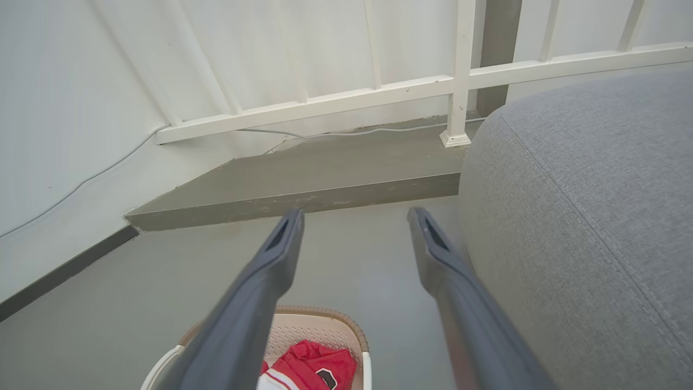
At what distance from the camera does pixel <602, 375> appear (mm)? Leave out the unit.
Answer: 165
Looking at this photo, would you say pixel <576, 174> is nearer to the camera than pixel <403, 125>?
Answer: Yes
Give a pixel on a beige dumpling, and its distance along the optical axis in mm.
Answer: Not in this picture
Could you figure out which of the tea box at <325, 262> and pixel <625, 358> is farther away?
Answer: Not visible
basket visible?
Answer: Yes
